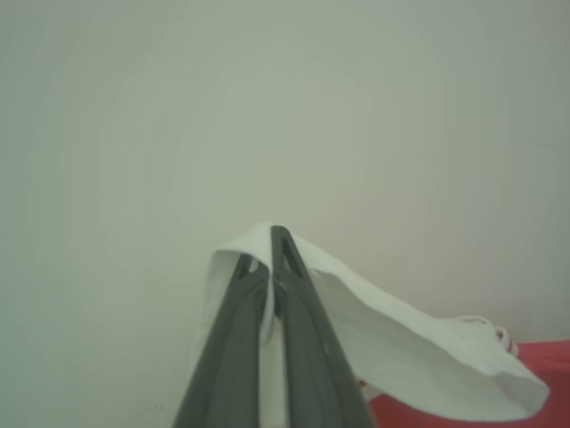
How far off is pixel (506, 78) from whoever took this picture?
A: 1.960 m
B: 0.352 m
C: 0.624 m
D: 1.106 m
B

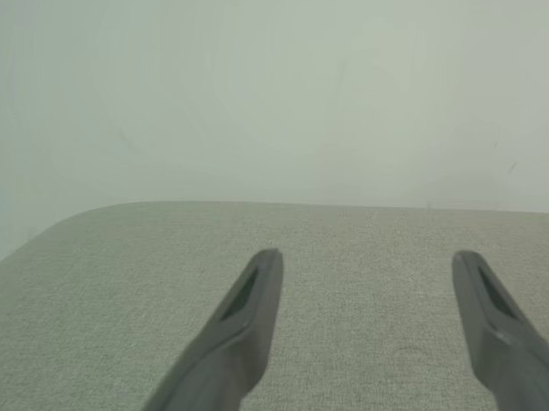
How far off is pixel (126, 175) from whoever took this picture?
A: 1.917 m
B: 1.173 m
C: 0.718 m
C

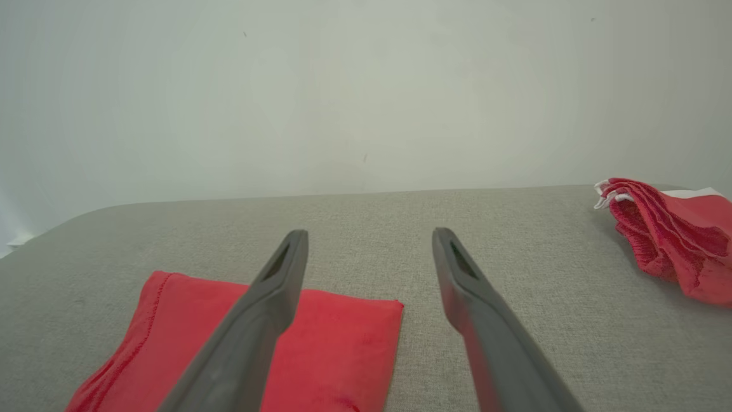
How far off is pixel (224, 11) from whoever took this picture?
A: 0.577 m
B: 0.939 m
A

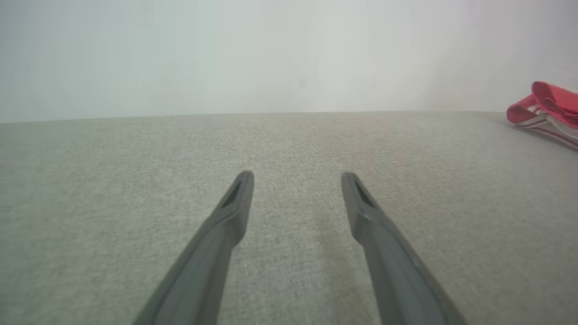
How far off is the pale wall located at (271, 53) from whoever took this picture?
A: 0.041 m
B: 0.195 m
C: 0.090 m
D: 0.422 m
D

